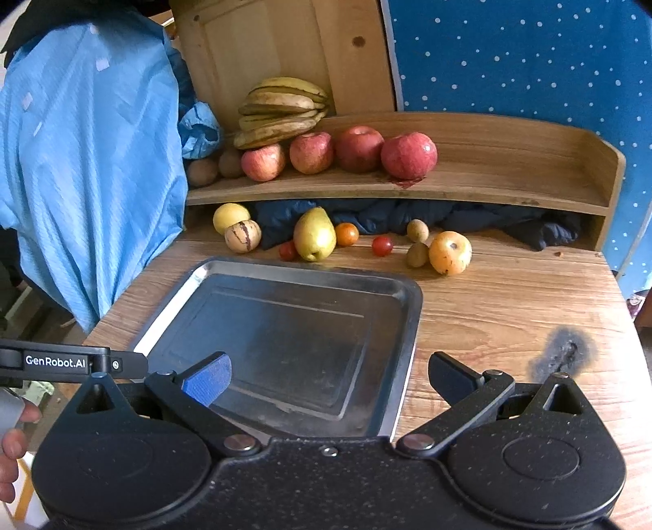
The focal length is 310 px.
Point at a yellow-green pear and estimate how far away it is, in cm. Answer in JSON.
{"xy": [315, 233], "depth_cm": 35.2}
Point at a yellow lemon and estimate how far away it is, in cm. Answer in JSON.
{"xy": [231, 217], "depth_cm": 42.8}
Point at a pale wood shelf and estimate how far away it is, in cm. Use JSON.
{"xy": [509, 196], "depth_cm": 29.2}
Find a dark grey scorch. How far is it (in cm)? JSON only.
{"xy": [564, 355], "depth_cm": 20.9}
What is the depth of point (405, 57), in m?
0.311
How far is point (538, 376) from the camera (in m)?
0.204
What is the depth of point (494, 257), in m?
0.319
